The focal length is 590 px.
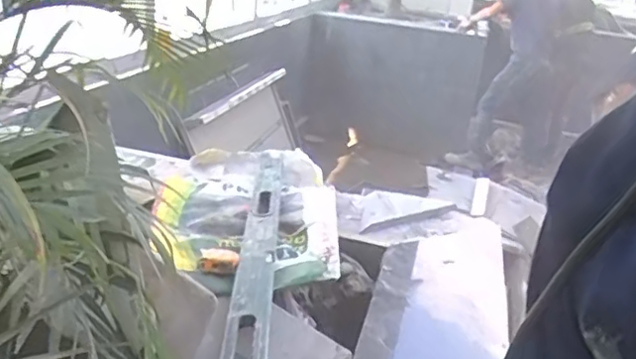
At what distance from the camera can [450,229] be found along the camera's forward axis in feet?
4.001

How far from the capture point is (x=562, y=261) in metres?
0.279

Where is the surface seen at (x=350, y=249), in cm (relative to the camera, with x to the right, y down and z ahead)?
(6.1, 13.3, 113.0)

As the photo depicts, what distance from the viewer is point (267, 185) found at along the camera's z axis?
1.249 meters

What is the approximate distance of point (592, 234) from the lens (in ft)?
0.857

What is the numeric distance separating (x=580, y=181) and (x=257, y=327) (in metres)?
0.600

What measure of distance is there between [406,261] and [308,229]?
7.46 inches

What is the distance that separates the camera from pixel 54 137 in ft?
2.397

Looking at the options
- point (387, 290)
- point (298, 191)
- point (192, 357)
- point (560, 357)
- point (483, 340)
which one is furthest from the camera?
point (298, 191)

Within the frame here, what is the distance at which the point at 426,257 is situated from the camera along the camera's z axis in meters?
1.109

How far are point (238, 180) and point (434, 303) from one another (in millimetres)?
542

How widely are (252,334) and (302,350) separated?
7.4 centimetres

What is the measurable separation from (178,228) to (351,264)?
323mm

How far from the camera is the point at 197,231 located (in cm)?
108.6

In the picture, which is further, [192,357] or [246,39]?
[246,39]

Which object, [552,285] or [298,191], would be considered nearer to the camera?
[552,285]

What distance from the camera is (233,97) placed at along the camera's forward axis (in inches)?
106.82

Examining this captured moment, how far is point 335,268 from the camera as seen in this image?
0.982 m

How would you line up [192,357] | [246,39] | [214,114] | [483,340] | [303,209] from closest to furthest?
[192,357] < [483,340] < [303,209] < [214,114] < [246,39]

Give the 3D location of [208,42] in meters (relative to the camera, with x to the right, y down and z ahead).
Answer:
(-0.471, -0.591, 2.561)

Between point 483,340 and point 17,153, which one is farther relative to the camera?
point 483,340

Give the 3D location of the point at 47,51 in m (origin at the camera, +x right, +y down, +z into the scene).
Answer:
(-0.386, -0.183, 0.847)

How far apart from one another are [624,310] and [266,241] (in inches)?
33.80
